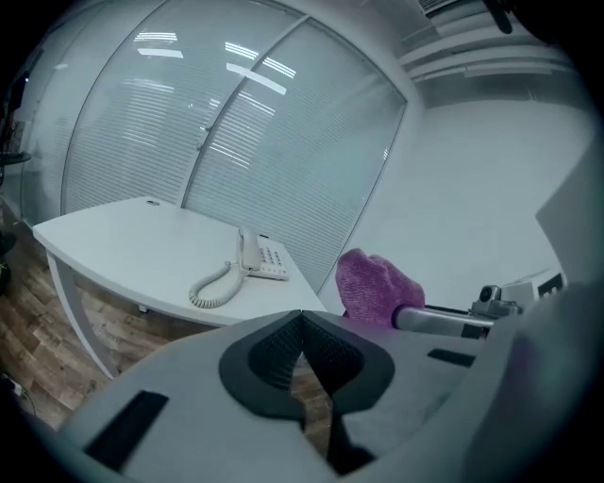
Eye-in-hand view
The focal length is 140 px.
> Could you check which is nearer to the camera, the point at x=286, y=303 or the telephone @ x=260, y=258?
the point at x=286, y=303
> How far is the point at x=311, y=172 from me, looking through this camera in centimeters?
81.4 cm
> For the log: distance between the point at x=218, y=158 and the point at x=229, y=222 in centimeters?
35.4 cm
> Give me the depth of the point at x=218, y=158. (Unit: centimeters)
61.8 cm
